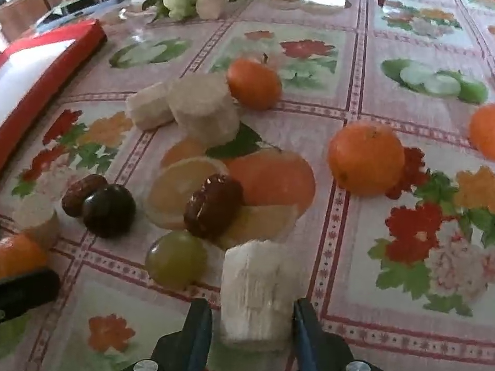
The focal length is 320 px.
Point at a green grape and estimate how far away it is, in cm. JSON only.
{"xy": [175, 259], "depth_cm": 12.9}
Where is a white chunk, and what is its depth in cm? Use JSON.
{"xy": [257, 294], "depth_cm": 10.8}
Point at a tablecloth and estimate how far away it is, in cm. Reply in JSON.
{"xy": [433, 311], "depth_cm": 11.8}
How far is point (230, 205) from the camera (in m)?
0.143
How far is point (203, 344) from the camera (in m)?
0.099
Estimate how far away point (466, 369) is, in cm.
10.2
